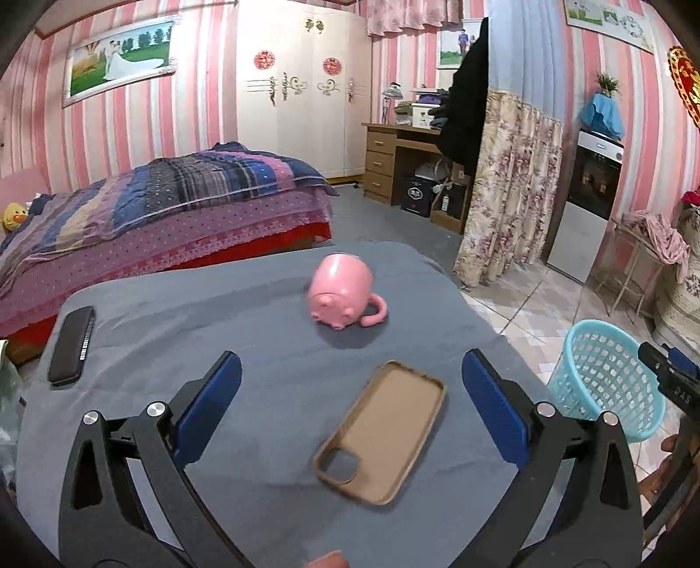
what is distance of the tan phone case seen at column 385, row 430 to the camera
~22.0 cm.

Can you tell me whether the spot at column 345, row 133 or the spot at column 214, row 205 is closer to the camera?
The spot at column 214, row 205.

Which has the larger depth value, the spot at column 231, row 158 or the spot at column 271, row 81?
The spot at column 271, row 81.

Is the spot at column 345, row 120 less than 100 cm out from the lens? True or false?
False.

For this image, determine the depth of the spot at column 466, row 482.
~17.0 cm.

From the camera, how far is the spot at column 197, row 172?
~104.0 cm.

I'm wondering how far the spot at column 345, row 120 is from the tan phone case seen at column 385, row 430.
~308.2 cm.

The spot at column 345, row 133 is how far from the spot at column 214, row 205?
~222.8 cm.

